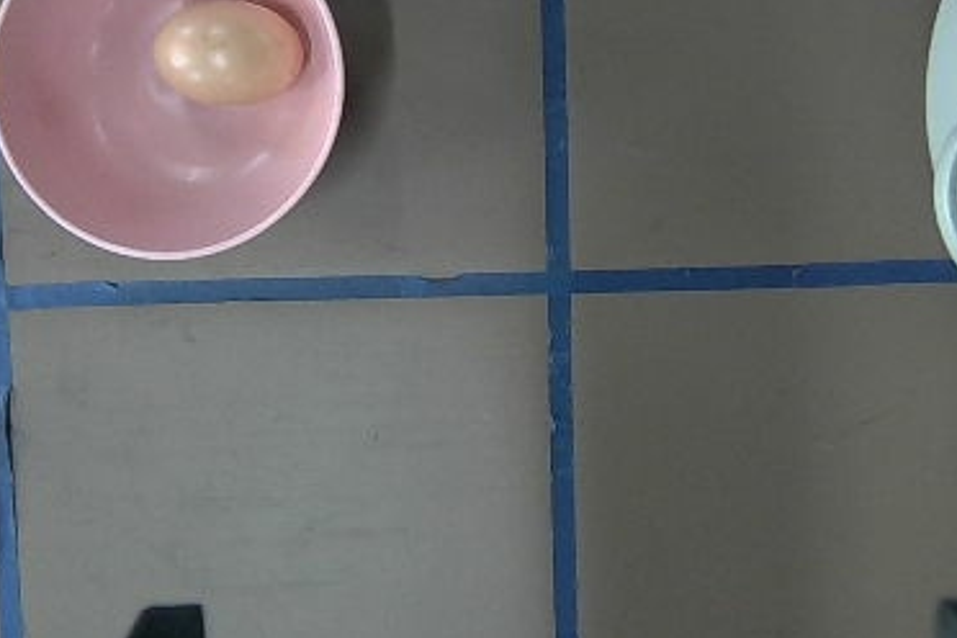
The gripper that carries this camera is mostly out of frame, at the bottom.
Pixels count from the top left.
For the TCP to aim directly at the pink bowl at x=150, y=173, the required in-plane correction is 145 millimeters to the left and 34 millimeters up.
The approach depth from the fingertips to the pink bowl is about 339 millimeters.
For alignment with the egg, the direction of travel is left.
